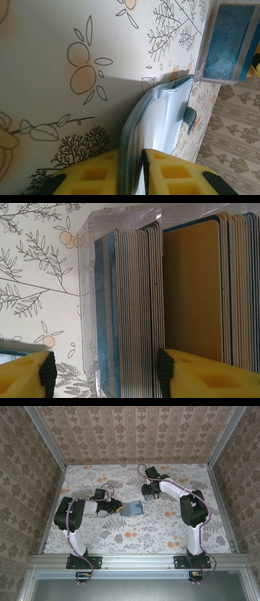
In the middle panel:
Question: Are my finger tips less than 0.5 in off from the credit cards at (139, 310)?
Answer: no

